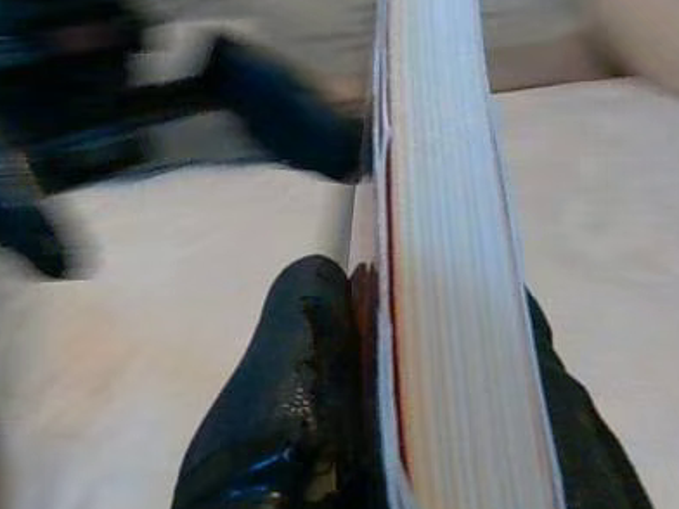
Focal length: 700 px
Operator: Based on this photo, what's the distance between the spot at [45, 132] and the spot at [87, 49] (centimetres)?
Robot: 3cm
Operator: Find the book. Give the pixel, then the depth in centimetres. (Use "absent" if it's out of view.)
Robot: [452, 257], 6cm
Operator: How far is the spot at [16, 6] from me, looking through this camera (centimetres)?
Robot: 18cm
